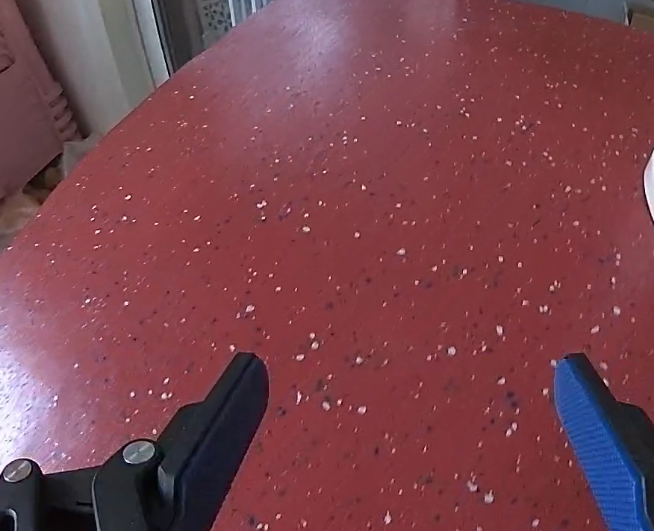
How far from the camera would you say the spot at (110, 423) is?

~0.184 meters

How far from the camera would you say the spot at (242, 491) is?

~0.161 meters

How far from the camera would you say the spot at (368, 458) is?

~0.165 meters

